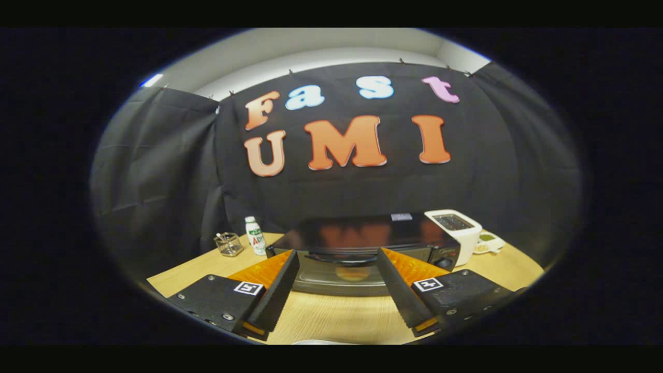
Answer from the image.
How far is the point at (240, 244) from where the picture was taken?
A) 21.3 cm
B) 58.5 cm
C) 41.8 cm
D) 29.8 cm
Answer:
B
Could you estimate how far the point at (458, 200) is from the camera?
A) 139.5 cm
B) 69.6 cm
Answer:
B
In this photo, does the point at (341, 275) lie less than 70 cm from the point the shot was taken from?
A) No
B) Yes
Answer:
B
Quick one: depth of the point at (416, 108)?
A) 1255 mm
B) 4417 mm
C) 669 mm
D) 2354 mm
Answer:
C
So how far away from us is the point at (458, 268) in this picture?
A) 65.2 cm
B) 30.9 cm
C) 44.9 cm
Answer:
B
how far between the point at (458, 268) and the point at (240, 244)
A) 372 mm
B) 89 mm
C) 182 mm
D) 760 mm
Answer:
D
